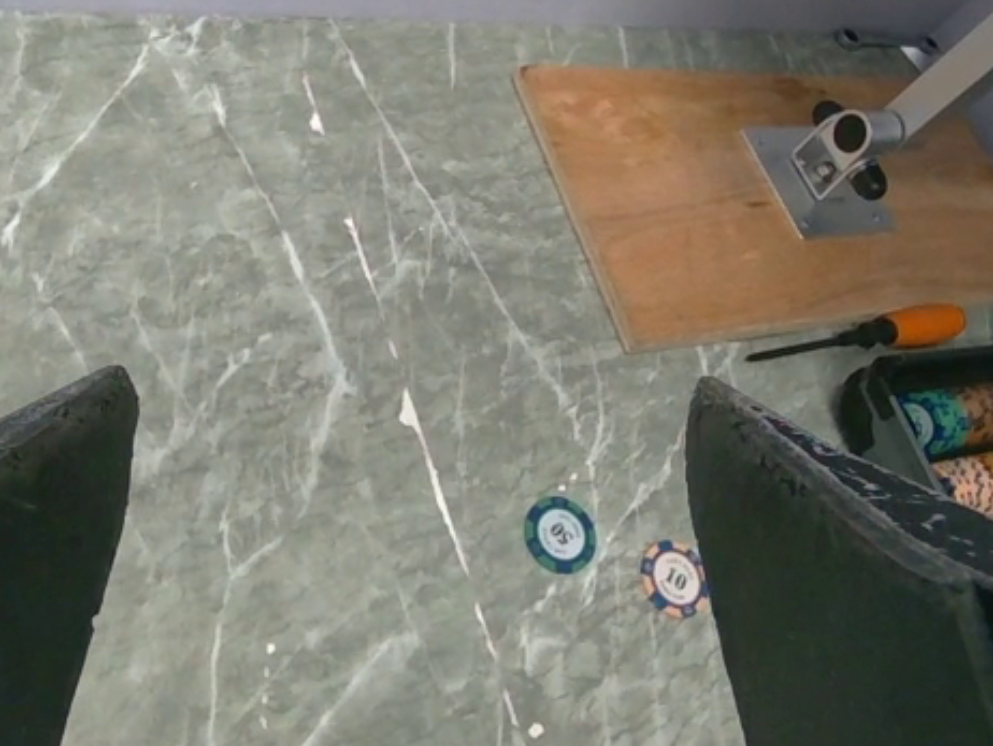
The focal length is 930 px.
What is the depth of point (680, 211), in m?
0.628
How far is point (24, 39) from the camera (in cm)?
53.0
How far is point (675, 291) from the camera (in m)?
0.589
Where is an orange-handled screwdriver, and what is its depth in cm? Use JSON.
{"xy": [914, 327], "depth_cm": 63.5}
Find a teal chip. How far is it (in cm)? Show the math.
Location: (559, 527)
Endpoints: (560, 497), (560, 572)
Size in the image = 572 - 497 = 75 px
Actual size ≈ 3.8 cm
Depth = focal length × actual size / size in the image = 930 × 3.8 / 75 = 47.1 cm
